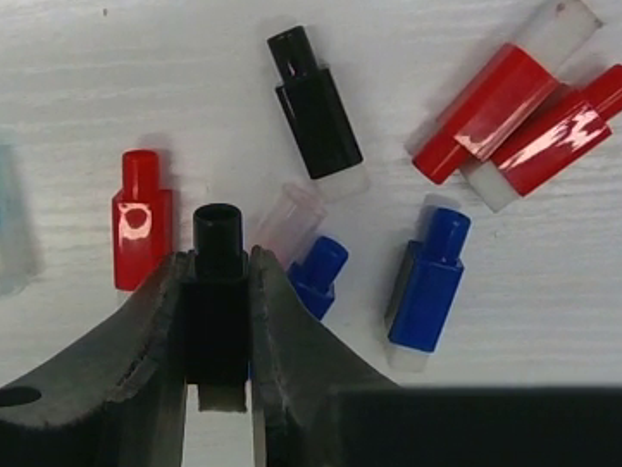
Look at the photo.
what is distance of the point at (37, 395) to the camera 2.9 inches
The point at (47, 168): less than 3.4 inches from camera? no
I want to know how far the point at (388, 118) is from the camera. 6.3 inches
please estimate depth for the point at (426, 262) 6.4 inches
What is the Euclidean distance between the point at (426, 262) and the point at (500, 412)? 5.0 inches
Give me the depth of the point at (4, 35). 6.1 inches
